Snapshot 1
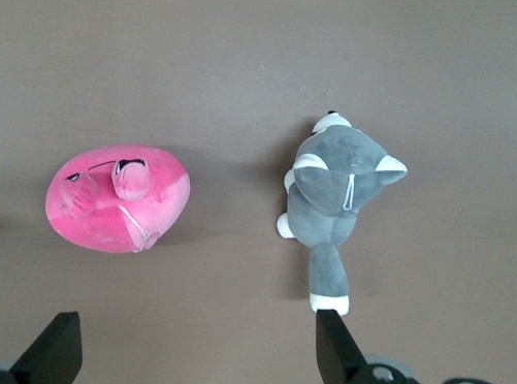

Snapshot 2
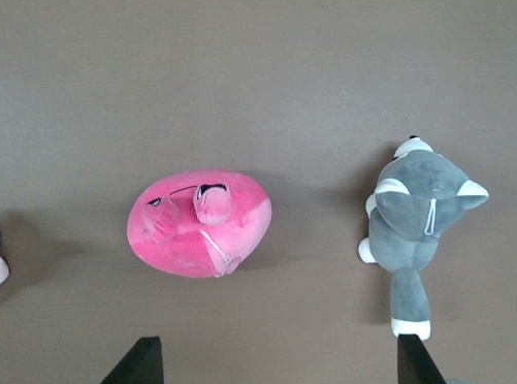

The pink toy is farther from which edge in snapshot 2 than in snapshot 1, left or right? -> left
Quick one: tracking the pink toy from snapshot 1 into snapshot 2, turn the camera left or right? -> right
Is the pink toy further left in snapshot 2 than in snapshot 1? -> no
